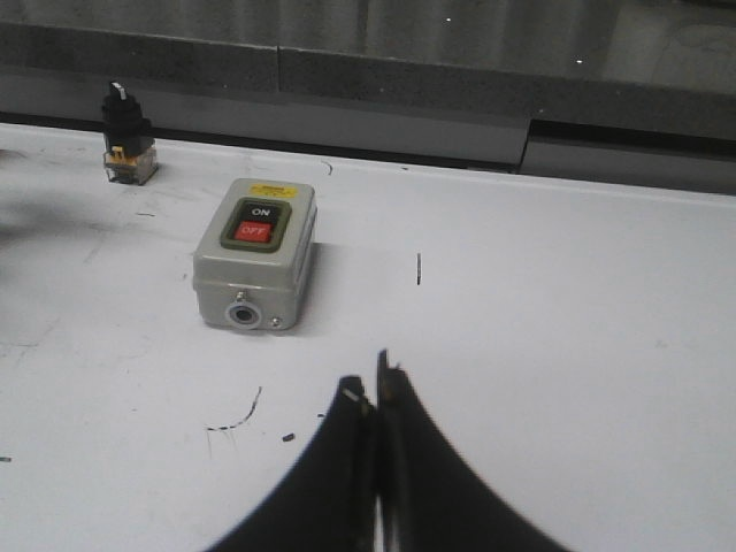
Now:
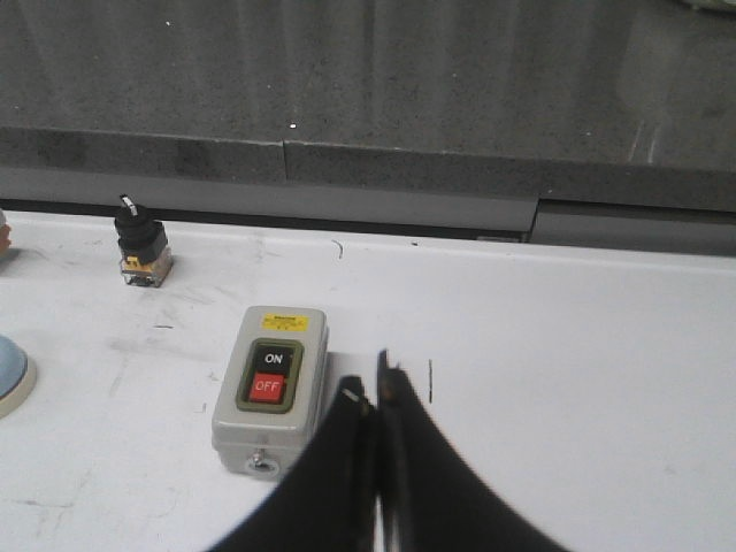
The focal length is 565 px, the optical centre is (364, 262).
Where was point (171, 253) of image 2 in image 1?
[157, 160]
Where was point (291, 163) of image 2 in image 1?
[284, 72]
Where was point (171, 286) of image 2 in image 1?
[155, 186]
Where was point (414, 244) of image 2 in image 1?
[405, 169]
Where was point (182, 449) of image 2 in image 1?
[158, 308]
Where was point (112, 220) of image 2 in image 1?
[95, 133]
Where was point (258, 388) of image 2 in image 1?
[244, 231]
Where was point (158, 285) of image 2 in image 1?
[141, 184]
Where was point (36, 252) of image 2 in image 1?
[16, 152]
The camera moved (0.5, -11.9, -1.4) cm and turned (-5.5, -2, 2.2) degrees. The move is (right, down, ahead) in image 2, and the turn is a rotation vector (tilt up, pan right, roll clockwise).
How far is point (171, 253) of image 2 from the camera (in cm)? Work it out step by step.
Same point in image 1: (157, 160)
Lens distortion: small
With the camera's turn undone = (157, 160) rotated by (5.5, 2, -2.2) degrees = (170, 112)
Shift in y = 112 − 253 = -141 px
Pixels from centre = 112 − 262 = -150 px
Depth = (focal length × move down − pixels from centre × move ahead) / shift = (565 × (-11.9) − (-150) × (-1.4)) / (-141) = (-6723.5 − 210) / (-141) = -6933.5 / (-141) = 49.2 cm
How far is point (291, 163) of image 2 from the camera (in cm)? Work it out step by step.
Same point in image 1: (284, 72)
Lens distortion: small
With the camera's turn undone = (284, 72) rotated by (5.5, 2, -2.2) degrees = (293, 13)
Shift in y = 13 − 163 = -150 px
Pixels from centre = 13 − 262 = -249 px
Depth = (focal length × move down − pixels from centre × move ahead) / shift = (565 × (-11.9) − (-249) × (-1.4)) / (-150) = (-6723.5 − 348.6) / (-150) = -7072.1 / (-150) = 47.1 cm
